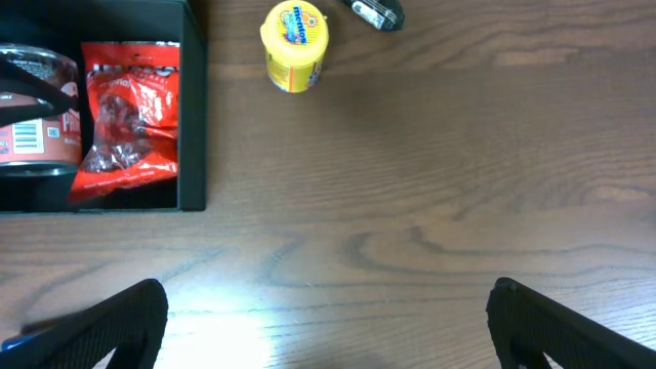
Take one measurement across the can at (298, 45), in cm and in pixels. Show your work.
True size ≈ 5.4 cm
Opposite edges: (267, 51), (328, 40)
Size in pixels = √((328 − 267)² + (51 − 40)²) = 62 px
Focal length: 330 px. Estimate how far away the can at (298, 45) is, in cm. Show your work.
Depth = focal length × true size ÷ size in pixels = 330 × 5.4 ÷ 62 = 28.7 cm
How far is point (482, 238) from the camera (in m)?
0.382
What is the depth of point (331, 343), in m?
0.351
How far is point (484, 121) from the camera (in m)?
0.394
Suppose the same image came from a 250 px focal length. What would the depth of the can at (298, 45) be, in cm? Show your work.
Depth = focal length × true size ÷ size in pixels = 250 × 5.4 ÷ 62 = 21.8 cm
